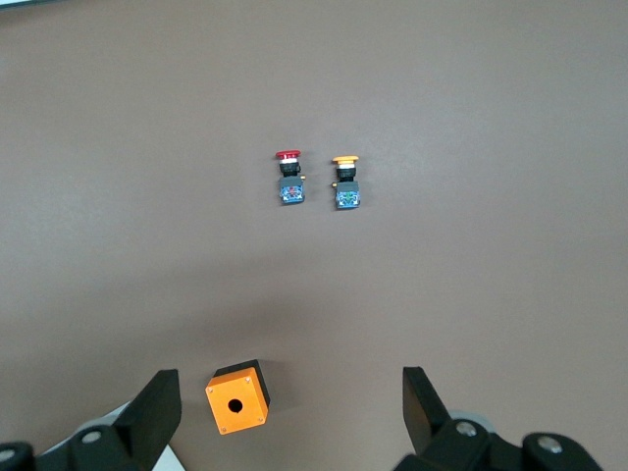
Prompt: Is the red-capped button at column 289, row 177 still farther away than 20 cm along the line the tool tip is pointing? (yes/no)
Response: yes

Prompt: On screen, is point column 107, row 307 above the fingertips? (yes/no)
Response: Yes.

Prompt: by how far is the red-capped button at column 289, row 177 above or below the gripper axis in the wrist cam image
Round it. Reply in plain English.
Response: In the tool frame, the red-capped button at column 289, row 177's up/down displacement from the approach line is 10 cm up.

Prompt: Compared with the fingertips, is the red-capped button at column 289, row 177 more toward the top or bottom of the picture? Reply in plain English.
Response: The red-capped button at column 289, row 177 is nearer the top of the picture than the fingertips.

